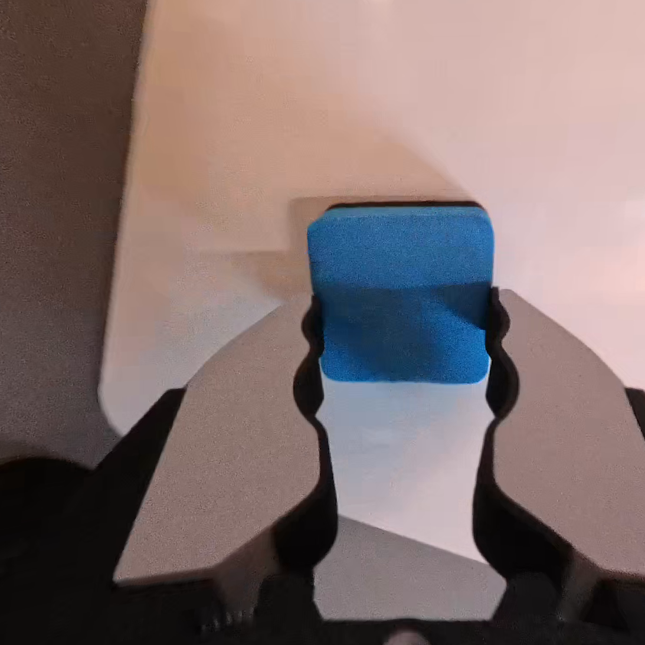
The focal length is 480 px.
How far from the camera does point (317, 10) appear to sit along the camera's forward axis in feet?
0.428

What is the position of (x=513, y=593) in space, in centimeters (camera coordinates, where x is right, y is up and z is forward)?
(2.4, -3.3, 5.5)

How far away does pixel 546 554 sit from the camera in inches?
2.38

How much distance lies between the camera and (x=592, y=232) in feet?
0.430

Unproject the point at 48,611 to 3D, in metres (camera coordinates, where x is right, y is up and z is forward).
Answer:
(-0.032, -0.035, 0.064)

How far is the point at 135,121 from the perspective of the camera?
155 millimetres

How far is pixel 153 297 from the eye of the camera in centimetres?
17.7

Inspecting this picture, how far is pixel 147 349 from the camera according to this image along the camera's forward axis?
0.186 metres

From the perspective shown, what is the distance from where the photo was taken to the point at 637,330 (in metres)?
0.137

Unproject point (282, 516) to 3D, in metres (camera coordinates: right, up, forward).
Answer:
(-0.005, -0.028, 0.070)

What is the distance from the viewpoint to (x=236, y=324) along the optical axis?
0.173 m

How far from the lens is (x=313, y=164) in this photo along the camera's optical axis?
14.6 cm
